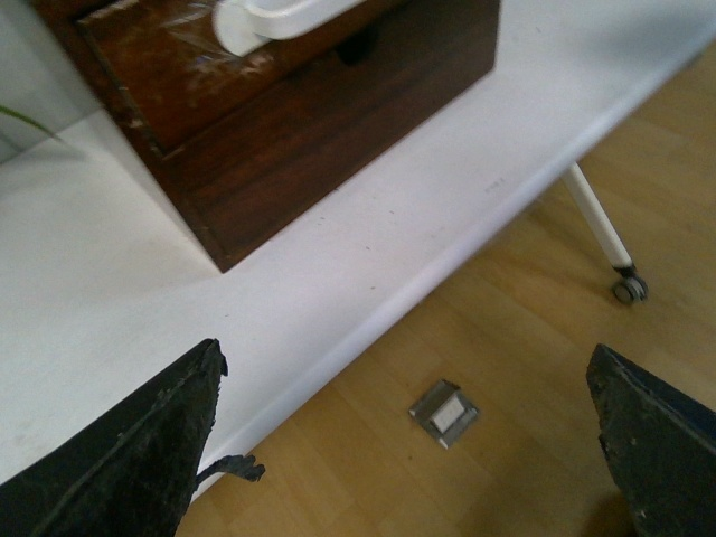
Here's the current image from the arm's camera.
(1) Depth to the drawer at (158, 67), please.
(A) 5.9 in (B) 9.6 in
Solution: (B) 9.6 in
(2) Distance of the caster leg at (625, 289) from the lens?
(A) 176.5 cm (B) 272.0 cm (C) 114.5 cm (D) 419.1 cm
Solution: (C) 114.5 cm
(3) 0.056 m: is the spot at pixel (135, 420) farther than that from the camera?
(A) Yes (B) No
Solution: (A) Yes
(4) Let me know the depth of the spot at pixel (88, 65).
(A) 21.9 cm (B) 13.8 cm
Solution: (A) 21.9 cm
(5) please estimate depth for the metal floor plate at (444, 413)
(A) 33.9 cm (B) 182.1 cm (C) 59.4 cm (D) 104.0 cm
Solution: (D) 104.0 cm
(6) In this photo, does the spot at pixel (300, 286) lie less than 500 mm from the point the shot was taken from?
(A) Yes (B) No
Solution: (A) Yes
